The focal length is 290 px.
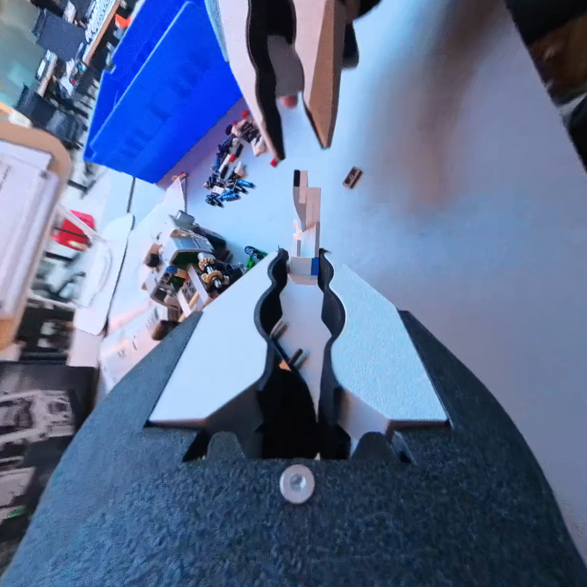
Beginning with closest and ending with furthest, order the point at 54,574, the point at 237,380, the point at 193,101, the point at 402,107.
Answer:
1. the point at 54,574
2. the point at 237,380
3. the point at 402,107
4. the point at 193,101

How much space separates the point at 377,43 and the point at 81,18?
6212 mm

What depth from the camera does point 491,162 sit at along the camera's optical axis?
0.161 m

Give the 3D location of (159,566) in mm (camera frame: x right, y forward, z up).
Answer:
(-19, 43, -39)

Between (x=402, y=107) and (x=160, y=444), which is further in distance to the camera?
(x=402, y=107)

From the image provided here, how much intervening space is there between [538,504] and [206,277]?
8.60 inches

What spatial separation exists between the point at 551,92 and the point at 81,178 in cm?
577.2

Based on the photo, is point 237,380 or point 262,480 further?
point 237,380

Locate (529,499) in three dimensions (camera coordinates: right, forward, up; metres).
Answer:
(0.042, 0.051, -0.037)

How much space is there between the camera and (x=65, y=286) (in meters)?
3.550

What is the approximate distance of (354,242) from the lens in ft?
0.688

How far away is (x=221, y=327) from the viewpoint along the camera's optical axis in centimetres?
9.0

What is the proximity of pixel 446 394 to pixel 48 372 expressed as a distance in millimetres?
546

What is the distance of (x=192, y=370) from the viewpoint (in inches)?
3.01

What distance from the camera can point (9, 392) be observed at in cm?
39.6

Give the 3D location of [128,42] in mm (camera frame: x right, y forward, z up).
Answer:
(-269, 466, 415)

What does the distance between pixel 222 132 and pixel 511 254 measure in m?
0.379

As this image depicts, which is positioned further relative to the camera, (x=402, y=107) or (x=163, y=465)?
(x=402, y=107)

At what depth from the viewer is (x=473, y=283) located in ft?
0.505

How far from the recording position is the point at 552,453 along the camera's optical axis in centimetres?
12.1

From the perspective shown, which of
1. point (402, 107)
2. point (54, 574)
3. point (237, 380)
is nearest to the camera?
point (54, 574)

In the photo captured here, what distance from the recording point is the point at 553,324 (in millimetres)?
129

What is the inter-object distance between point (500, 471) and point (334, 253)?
0.178 meters
